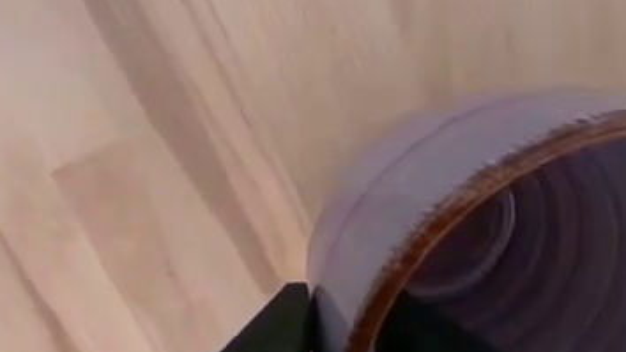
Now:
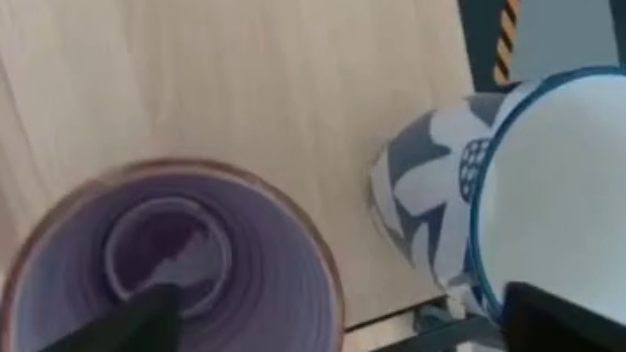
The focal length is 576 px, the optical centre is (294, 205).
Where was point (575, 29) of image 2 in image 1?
out of view
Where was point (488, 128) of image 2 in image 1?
out of view
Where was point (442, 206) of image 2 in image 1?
out of view
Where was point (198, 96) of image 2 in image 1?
out of view
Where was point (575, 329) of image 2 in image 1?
on the gripper
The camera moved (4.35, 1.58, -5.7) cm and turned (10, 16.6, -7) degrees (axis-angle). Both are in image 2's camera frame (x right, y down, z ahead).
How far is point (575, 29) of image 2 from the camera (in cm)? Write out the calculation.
Same point in image 1: out of view, so can't triangulate
Depth ≈ 141.0 cm
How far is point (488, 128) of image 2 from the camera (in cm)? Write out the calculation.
Same point in image 1: out of view, so can't triangulate
Depth ≈ 16.0 cm
